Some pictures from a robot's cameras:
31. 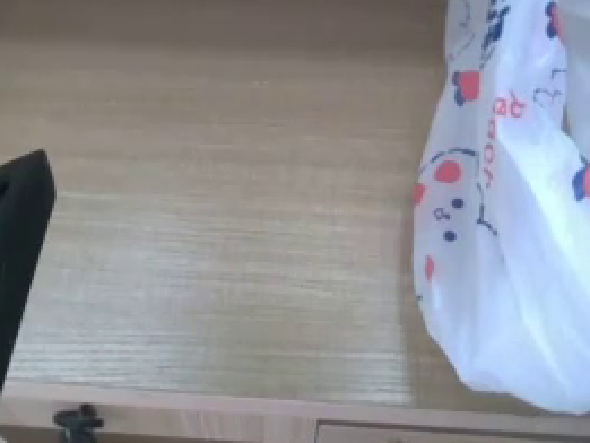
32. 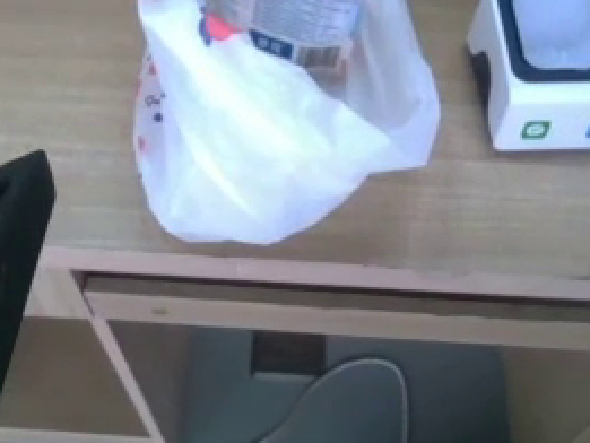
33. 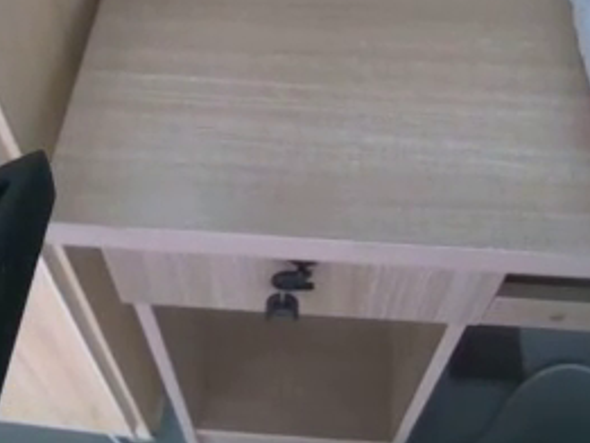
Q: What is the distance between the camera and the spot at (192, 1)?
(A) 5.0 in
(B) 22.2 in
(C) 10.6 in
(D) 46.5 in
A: (B)
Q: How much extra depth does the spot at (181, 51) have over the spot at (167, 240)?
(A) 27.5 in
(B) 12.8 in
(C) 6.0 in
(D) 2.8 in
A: (D)
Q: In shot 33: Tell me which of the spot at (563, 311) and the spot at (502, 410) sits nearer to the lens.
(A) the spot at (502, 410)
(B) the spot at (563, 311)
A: (B)
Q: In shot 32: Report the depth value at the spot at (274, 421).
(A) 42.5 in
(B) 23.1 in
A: (A)
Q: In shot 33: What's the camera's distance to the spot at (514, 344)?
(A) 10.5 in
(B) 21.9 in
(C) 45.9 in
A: (C)
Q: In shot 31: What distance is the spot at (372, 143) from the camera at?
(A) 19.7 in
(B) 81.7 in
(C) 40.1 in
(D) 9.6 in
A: (A)
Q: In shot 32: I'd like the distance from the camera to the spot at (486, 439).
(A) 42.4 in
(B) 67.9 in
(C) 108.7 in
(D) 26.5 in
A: (A)
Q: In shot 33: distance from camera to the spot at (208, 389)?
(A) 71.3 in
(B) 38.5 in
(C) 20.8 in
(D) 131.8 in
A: (B)
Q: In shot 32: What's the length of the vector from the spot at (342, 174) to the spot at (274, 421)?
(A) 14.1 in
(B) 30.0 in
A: (B)
